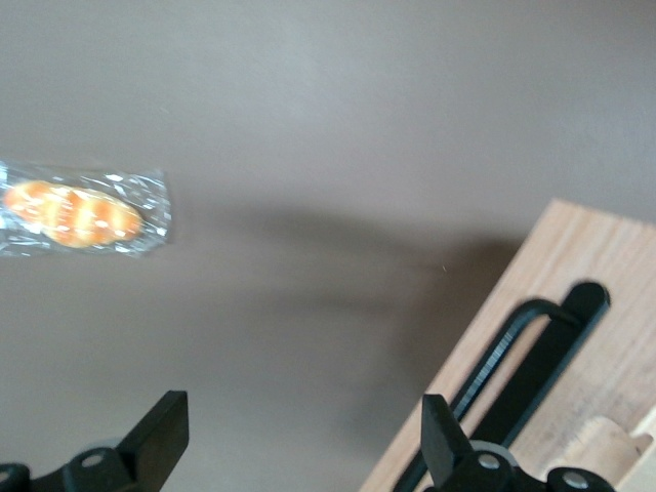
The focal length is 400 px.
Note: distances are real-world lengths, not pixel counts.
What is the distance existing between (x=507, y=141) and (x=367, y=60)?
0.582 ft

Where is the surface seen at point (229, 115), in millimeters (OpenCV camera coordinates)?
(-106, -142, 412)

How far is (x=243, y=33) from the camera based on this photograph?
39.2cm

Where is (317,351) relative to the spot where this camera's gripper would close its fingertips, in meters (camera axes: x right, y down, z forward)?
(-0.005, 0.072, 0.333)

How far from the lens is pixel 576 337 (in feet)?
0.692

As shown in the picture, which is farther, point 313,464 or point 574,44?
point 313,464

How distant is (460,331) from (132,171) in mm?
425

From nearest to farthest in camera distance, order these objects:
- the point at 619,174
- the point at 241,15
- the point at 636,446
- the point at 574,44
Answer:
1. the point at 636,446
2. the point at 241,15
3. the point at 574,44
4. the point at 619,174

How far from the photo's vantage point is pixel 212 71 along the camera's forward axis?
40.0 cm

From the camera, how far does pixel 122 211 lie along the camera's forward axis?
41.4 cm

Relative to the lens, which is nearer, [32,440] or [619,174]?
[619,174]

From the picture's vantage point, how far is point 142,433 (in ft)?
0.380

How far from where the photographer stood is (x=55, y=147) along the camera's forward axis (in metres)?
0.411

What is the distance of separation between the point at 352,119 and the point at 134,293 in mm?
316

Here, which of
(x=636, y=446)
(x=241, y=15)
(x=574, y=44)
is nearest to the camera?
(x=636, y=446)

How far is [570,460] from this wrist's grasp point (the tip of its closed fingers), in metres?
0.153

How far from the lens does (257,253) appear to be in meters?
0.456

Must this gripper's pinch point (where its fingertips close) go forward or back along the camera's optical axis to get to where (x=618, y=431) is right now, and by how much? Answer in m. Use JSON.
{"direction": "forward", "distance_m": 0.035}

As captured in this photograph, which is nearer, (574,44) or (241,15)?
(241,15)

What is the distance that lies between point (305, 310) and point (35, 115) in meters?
0.350

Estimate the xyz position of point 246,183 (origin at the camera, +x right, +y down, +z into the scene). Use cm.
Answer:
(-9.2, -7.4, 43.3)

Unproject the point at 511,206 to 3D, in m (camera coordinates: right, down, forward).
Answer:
(0.209, -0.052, 0.458)

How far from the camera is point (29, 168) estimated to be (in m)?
0.414

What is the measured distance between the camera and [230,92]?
1.334 ft

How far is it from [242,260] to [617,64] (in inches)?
18.06

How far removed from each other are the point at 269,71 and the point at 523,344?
344mm

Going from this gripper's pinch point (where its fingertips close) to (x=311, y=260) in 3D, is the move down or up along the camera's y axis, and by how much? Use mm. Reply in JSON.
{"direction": "up", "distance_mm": 42}
